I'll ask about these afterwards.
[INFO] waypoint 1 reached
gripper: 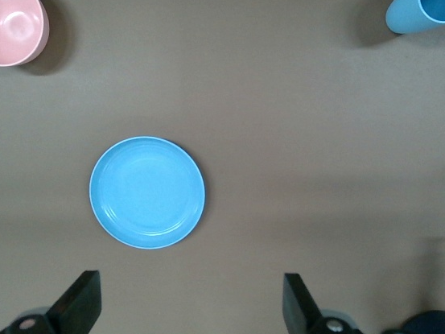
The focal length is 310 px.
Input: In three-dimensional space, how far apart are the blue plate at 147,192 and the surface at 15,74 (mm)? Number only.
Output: 300
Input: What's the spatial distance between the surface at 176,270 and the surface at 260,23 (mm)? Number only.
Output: 458
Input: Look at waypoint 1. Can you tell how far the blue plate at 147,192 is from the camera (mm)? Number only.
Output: 548
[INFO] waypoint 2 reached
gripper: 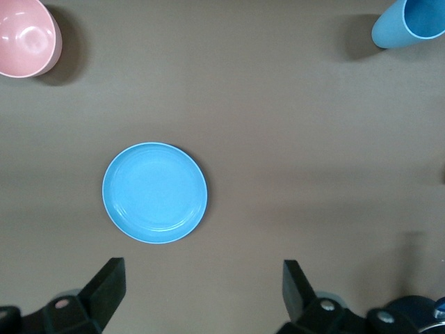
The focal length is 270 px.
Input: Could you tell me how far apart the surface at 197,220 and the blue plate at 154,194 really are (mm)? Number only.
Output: 99
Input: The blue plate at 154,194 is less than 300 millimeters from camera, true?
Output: No
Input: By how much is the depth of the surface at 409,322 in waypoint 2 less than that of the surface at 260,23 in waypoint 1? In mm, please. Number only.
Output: 411
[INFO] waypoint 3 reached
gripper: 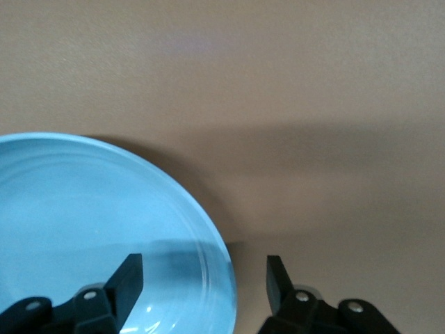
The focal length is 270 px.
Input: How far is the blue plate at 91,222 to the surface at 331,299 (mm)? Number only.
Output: 170
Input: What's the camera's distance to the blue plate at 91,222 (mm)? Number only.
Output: 167
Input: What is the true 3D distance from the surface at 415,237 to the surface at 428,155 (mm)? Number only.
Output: 56
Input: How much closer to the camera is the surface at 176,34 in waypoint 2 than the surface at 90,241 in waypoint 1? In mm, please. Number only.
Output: 93
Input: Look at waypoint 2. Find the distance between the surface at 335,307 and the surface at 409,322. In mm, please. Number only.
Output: 25
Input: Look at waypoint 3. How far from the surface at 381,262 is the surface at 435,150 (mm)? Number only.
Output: 81
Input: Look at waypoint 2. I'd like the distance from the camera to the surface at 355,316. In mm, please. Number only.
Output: 105
